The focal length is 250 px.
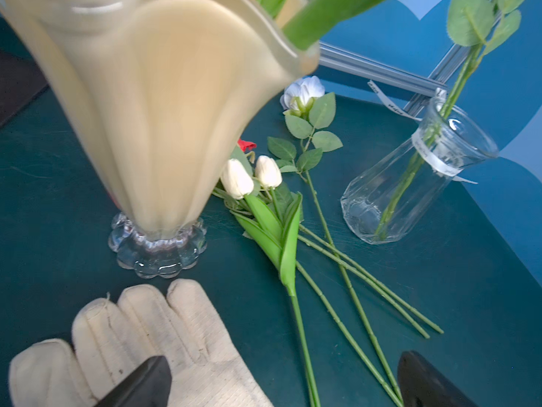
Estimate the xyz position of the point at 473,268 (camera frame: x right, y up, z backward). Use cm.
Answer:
(36.0, -10.9, -41.7)

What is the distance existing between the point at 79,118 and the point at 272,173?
0.730ft

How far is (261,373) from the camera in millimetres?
225

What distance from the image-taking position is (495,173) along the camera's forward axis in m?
0.556

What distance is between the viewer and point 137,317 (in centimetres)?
20.9

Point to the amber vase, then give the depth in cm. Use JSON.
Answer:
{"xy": [164, 110], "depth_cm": 10.4}

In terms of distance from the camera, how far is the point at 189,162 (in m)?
0.135

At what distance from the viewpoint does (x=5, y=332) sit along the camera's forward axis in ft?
0.617

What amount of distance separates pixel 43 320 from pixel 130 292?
2.32 inches

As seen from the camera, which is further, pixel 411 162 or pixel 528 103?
pixel 528 103

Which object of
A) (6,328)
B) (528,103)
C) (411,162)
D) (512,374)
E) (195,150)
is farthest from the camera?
(528,103)

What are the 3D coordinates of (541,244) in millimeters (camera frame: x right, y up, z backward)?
(568, -78, -484)

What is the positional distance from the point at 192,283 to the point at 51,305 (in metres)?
0.105

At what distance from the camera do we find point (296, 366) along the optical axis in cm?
23.8

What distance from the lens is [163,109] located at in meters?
0.104

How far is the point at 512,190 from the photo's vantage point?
528mm

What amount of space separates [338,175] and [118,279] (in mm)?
333

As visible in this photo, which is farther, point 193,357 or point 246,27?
point 193,357
